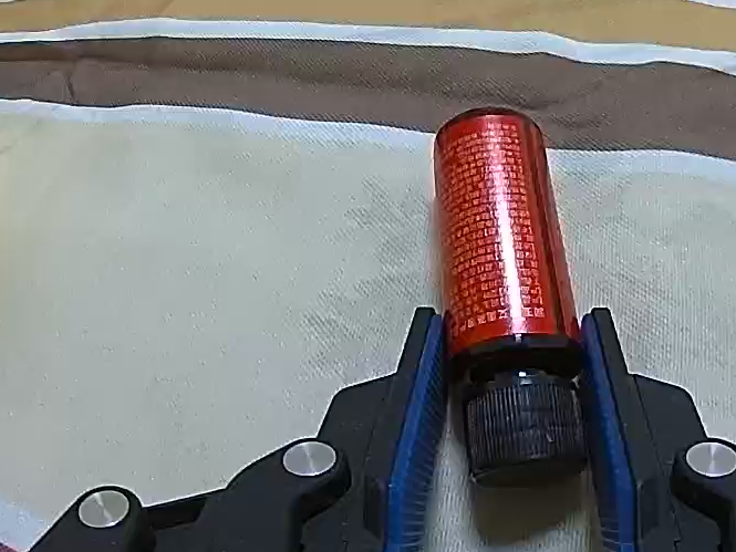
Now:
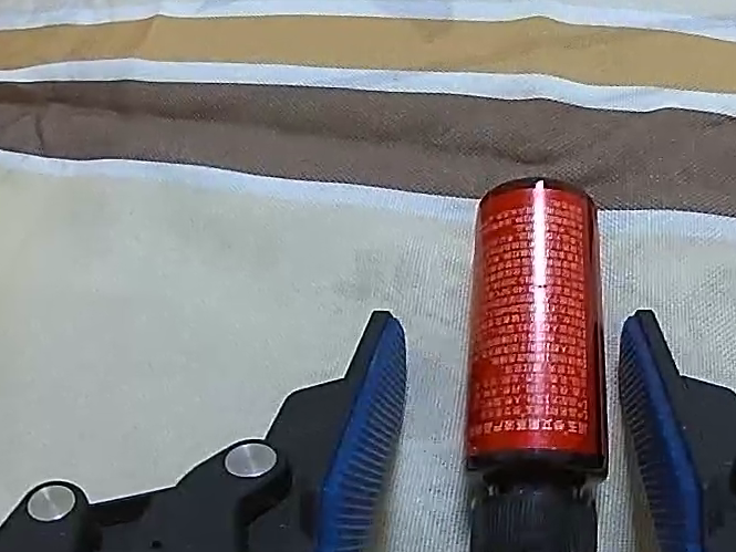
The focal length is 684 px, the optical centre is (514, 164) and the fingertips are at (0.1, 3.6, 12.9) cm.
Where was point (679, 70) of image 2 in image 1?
[670, 30]
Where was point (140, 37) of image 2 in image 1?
out of view
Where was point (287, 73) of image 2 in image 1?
[307, 29]
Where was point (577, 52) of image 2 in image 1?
[576, 14]
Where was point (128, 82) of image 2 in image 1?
[158, 38]
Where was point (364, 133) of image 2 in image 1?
[378, 81]
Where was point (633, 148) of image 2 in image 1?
[625, 97]
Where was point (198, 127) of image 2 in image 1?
[222, 77]
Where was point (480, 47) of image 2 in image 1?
[486, 8]
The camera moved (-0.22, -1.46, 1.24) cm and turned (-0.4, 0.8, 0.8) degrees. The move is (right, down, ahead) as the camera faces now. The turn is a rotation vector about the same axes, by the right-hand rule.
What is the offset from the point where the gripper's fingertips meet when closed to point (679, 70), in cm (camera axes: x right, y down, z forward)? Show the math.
Same point in image 1: (670, 30)
Lens distortion: small
Corrected for the turn = (670, 30) rotated by (0.4, -0.8, -0.8) degrees = (658, 23)
Parallax in y = 23 - 70 = -47 px
Pixels from centre = 23 - 164 = -141 px
Depth = (focal length * move down - pixels from centre * move ahead) / parallax = (684 * (-1.46) - (-141) * 1.24) / (-47) = (-998.64 - (-174.84)) / (-47) = -823.8 / (-47) = 17.5 cm
Right of the camera = (x - centre x) * depth / focal length = (679 - 514) * 17.5 / 684 = 4.2 cm
Down from the camera = (y - centre y) * depth / focal length = (70 - 164) * 17.5 / 684 = -2.4 cm
Offset = (right, down, depth) - fingertips = (4.2, -2.4, 17.5) - (0.1, 3.6, 12.9) = (4.1, -6.0, 4.6) cm
If I closed now, would that point be between the fingertips? no
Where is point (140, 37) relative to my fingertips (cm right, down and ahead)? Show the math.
Same point in image 1: out of view, so can't triangulate
Depth by eye ≈ 19.0 cm
Right of the camera ≈ -11.8 cm
Down from the camera ≈ -4.0 cm
Offset = (right, down, depth) - fingertips = (-11.8, -4.0, 19.0) - (0.1, 3.6, 12.9) = (-11.9, -7.6, 6.1) cm
If I closed now, would that point be between the fingertips? no
